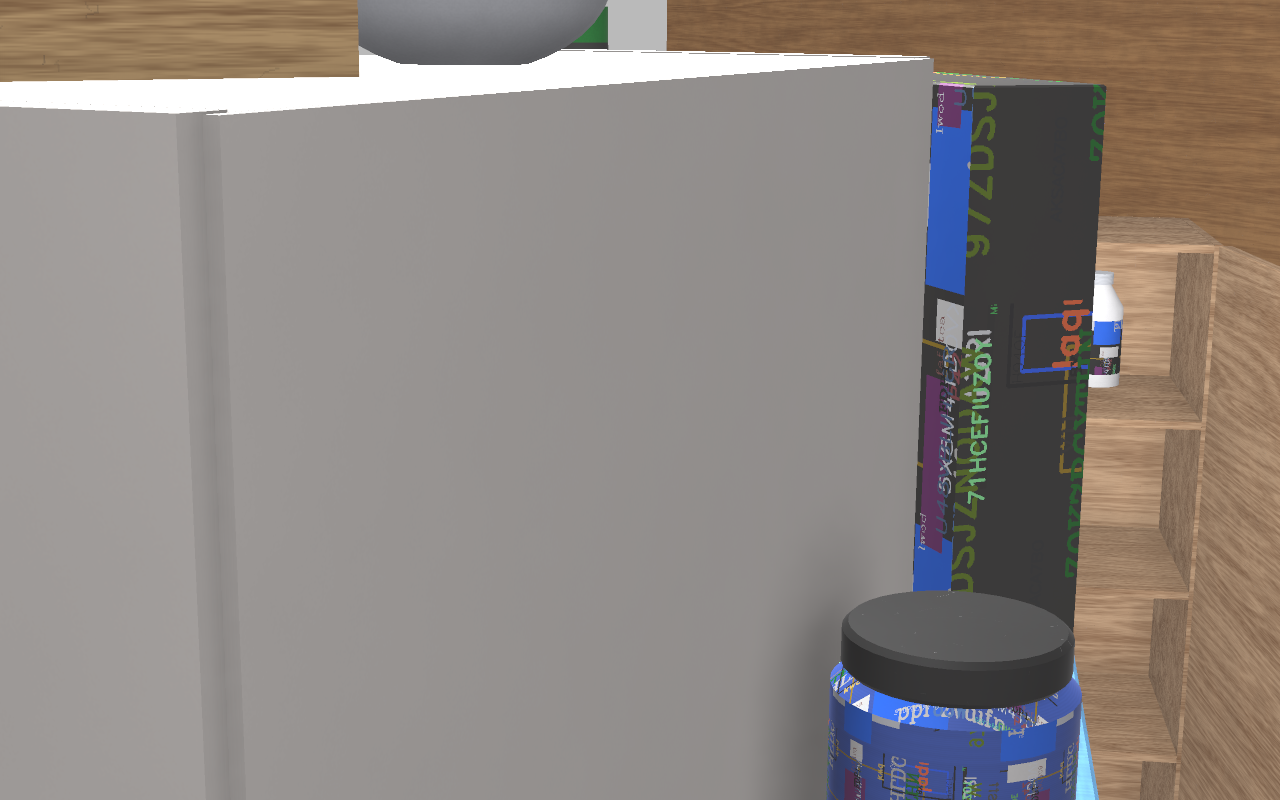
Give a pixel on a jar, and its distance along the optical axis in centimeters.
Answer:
(953, 701), 55.6 centimeters

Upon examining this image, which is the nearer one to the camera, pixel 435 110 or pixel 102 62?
pixel 435 110

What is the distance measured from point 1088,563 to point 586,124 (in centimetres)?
182.7

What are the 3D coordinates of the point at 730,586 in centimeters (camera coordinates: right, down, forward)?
(2.6, 5.4, 53.1)

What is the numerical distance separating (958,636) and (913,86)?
19.5 cm

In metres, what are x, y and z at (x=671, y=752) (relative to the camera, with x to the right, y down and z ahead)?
(0.009, 0.096, 0.503)

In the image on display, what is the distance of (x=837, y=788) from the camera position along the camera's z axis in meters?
0.59

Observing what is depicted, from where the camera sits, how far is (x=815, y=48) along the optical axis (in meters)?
5.67

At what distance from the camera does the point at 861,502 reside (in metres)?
0.64

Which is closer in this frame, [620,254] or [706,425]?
[620,254]

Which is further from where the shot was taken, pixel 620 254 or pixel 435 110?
pixel 620 254

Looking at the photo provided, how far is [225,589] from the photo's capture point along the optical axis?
12.60 inches

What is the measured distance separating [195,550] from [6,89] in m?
0.12

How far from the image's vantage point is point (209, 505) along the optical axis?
1.033 ft

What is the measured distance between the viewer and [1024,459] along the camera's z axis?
0.71 metres

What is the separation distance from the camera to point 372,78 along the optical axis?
450mm

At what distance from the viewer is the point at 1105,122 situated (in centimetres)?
482.5

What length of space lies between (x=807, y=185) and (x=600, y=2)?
0.08 metres
